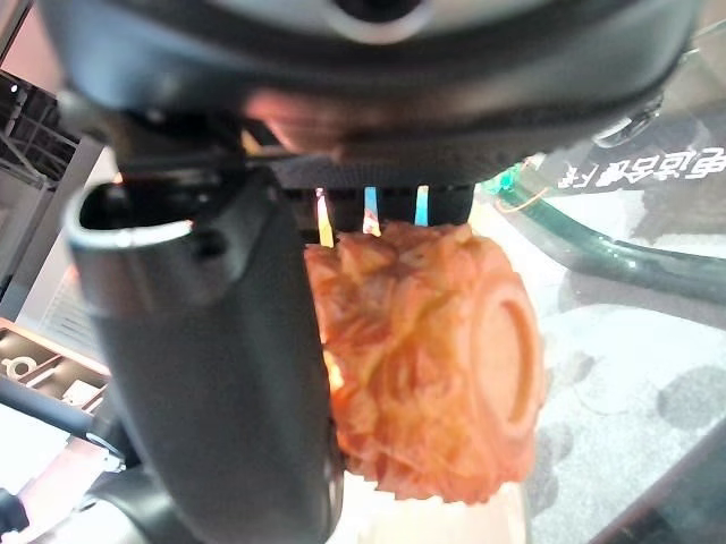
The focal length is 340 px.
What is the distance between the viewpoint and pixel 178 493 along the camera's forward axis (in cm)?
6.6

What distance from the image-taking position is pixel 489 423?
83 mm

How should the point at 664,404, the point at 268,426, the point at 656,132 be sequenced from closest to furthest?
1. the point at 268,426
2. the point at 664,404
3. the point at 656,132

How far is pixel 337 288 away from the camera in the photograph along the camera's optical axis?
0.09 meters

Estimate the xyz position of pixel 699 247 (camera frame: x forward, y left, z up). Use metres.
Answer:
(0.247, -0.247, 0.024)

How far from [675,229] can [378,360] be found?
1.028ft

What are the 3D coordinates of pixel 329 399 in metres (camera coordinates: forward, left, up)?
(0.079, 0.007, -0.027)

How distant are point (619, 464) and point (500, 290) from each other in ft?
0.68

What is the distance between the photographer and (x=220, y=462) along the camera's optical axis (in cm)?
6.3

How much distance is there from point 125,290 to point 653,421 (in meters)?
0.28

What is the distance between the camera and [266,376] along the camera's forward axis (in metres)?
0.06

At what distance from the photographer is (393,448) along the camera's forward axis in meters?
0.08

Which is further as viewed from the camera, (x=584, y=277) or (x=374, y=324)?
(x=584, y=277)

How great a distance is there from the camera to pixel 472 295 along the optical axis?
8.3cm

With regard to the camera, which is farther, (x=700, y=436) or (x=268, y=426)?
(x=700, y=436)

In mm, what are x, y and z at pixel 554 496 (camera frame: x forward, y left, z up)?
(227, -130, -145)

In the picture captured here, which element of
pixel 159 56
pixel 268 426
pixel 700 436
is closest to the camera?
pixel 159 56

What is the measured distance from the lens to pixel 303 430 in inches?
2.76

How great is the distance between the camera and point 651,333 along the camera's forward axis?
0.24m

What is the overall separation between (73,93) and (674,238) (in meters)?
0.36

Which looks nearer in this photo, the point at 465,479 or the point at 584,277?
the point at 465,479

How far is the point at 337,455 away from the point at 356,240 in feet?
0.18

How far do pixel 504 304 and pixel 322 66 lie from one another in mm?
70
